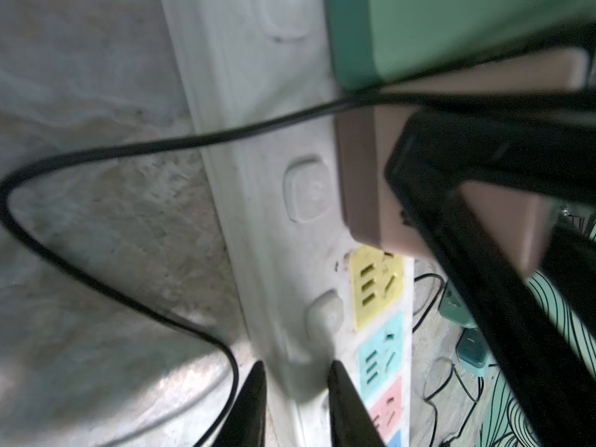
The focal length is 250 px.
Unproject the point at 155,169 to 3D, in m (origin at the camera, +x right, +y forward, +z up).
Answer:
(-0.042, 0.074, 0.015)

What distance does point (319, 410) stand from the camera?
0.095m

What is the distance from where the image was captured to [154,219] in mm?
76

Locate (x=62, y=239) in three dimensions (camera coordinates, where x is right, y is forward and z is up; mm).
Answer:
(-61, 64, -4)

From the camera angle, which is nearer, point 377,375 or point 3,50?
point 3,50

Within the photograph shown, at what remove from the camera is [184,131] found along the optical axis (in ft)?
0.249

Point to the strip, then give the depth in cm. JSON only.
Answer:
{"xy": [284, 231], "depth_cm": 7.0}

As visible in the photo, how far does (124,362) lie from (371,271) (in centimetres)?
8.8

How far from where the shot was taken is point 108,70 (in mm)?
64

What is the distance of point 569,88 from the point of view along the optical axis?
0.144 ft

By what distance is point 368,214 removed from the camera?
7.3 centimetres

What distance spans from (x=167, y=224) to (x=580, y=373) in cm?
10.3

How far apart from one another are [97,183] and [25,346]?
0.142 ft

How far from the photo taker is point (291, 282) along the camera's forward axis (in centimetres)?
7.5

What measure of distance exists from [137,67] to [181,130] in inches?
0.68

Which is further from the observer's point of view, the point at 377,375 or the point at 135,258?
the point at 377,375

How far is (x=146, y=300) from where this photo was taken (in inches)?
3.09

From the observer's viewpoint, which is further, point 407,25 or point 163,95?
point 163,95
